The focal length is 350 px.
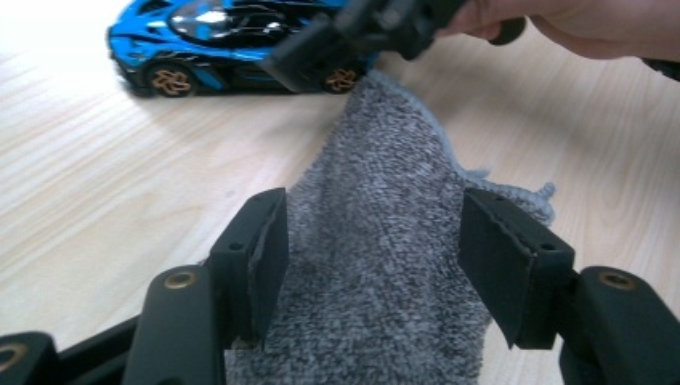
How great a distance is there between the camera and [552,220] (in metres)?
0.188

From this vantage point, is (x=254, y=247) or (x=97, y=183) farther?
(x=97, y=183)

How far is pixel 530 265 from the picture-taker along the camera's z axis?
7.1 centimetres

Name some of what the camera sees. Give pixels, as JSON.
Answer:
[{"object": "grey cloth", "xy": [385, 265]}]

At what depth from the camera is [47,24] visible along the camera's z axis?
0.639 feet

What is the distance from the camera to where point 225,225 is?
0.155 m

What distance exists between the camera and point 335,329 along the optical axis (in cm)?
12.3

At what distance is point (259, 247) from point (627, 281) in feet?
0.243

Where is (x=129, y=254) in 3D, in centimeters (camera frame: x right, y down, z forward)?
(-8.7, 2.5, 14.2)

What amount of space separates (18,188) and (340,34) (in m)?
0.152

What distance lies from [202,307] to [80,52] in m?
0.199

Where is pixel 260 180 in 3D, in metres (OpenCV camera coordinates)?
(-0.039, -0.006, 0.169)

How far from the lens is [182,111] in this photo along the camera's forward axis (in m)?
0.181

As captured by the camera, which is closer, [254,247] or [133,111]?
[254,247]

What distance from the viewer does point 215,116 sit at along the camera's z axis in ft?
0.601

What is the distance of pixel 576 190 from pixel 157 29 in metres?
0.248

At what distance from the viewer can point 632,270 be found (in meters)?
0.182

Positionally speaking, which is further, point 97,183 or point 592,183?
point 592,183
